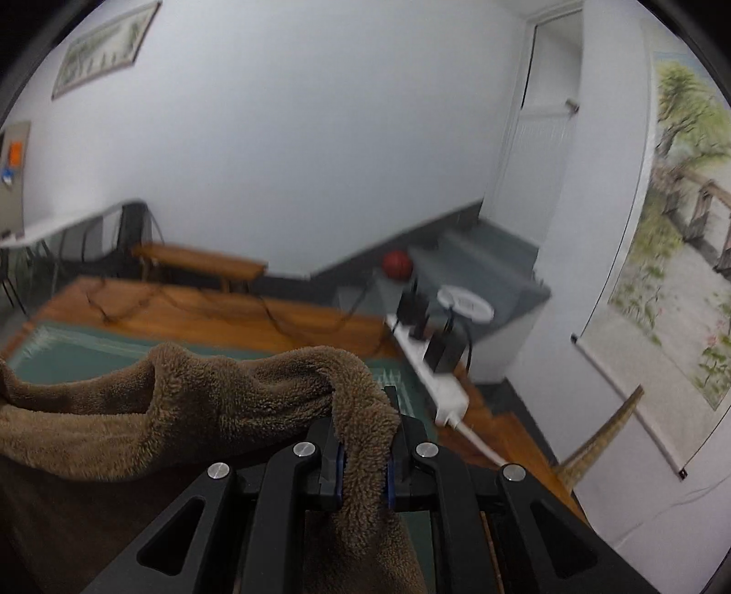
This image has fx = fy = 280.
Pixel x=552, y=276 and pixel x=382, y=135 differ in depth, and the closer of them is pixel x=552, y=276.
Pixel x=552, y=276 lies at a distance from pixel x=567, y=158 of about 2.2 feet.
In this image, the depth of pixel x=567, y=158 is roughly 3.3 feet.
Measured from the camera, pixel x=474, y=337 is 4.1 feet away.
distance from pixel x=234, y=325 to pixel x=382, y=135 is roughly 5.2 feet
